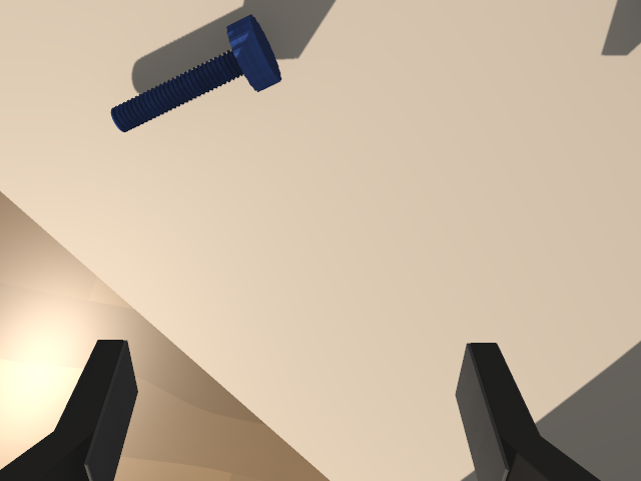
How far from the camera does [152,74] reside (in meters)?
0.180

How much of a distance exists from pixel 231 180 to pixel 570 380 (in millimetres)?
155

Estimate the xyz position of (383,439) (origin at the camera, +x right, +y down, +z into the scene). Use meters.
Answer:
(0.026, 0.084, 0.264)

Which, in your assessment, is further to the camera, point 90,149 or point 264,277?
point 264,277

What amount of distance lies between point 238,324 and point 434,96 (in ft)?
0.349

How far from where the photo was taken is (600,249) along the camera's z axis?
0.715 ft

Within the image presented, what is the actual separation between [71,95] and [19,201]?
43 mm

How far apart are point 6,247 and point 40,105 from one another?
5.7 centimetres

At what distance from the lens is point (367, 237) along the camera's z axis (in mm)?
212

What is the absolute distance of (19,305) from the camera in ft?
0.737

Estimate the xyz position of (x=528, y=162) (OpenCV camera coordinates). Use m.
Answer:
(0.065, -0.024, 0.200)

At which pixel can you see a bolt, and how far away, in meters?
(207,76), 0.168 meters

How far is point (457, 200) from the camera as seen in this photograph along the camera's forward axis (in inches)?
8.10

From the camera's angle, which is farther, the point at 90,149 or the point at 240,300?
the point at 240,300

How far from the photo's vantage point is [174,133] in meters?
0.189

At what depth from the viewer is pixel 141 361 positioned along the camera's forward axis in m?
0.241

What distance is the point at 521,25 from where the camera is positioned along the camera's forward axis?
177 millimetres
